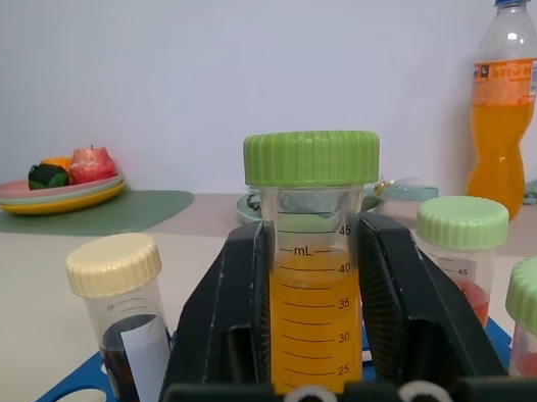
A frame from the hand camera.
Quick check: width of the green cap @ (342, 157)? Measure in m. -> 0.012 m.
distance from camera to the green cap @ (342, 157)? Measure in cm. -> 9.3 cm.
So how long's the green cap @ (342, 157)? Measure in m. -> 0.033 m.
